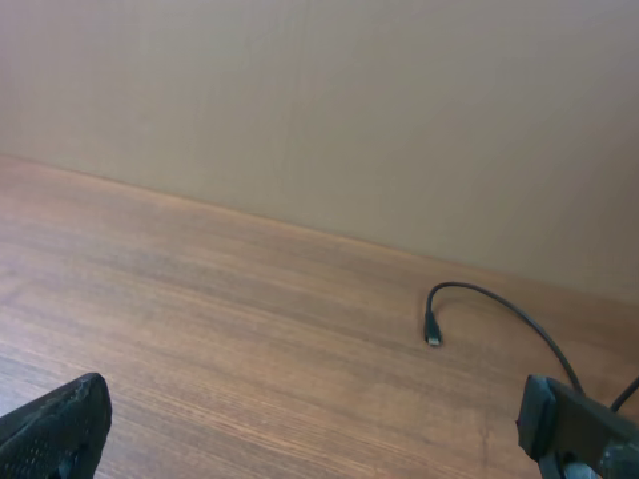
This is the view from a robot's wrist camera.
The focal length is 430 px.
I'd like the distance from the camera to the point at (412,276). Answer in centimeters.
56.4
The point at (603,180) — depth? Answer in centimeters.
52.9
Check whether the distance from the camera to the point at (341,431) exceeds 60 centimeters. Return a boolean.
false
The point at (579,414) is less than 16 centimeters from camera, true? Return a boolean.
true
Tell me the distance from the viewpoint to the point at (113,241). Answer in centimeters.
53.9
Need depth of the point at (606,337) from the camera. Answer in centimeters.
49.4
